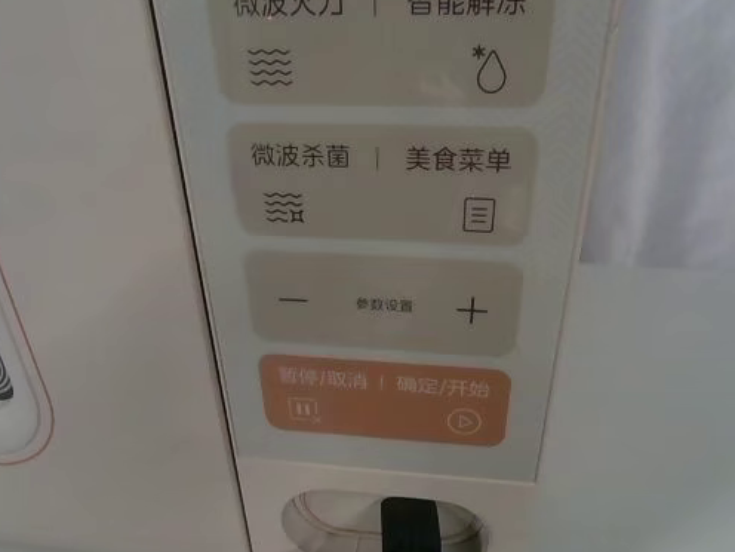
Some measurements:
**Looking at this photo, what's the depth of the button at (331,518)? Give it in centimetres.**
It's 16.1 cm away.

**i need the depth for the spot at (411,183)
Give it in centimetres.**
Looks like 11.3 cm.

**Which sits closer to the camera, the spot at (131,481) or the spot at (354,147), in this frame?**
That would be the spot at (354,147).

**Which is farther out, the spot at (716,69) or the spot at (18,37)?**
Farther: the spot at (716,69)

**Find the depth of the spot at (326,299). Give it in centimetres.**
That's 12.8 cm.

**Along the viewing direction, how far away is the spot at (549,275)? Give it in centimetres.**
About 11.7 cm from the camera.

**What's the 3D distance the button at (331,518) to the spot at (549,275)? Give it in centimetres.**
Roughly 9.4 cm.

